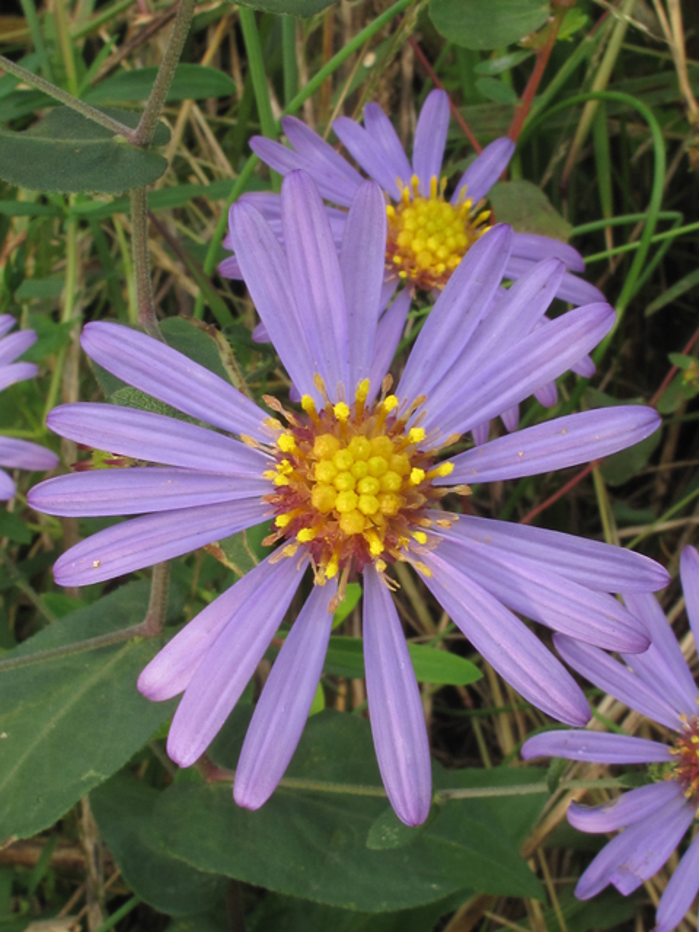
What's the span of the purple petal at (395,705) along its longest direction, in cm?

1.5 cm

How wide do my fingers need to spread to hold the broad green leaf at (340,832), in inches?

0.5 in

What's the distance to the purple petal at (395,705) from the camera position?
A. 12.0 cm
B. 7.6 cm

B. 7.6 cm

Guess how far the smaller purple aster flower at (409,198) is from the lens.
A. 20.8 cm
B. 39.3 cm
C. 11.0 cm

C. 11.0 cm

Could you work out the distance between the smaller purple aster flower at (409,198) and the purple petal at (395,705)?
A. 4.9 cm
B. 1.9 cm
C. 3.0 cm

A. 4.9 cm

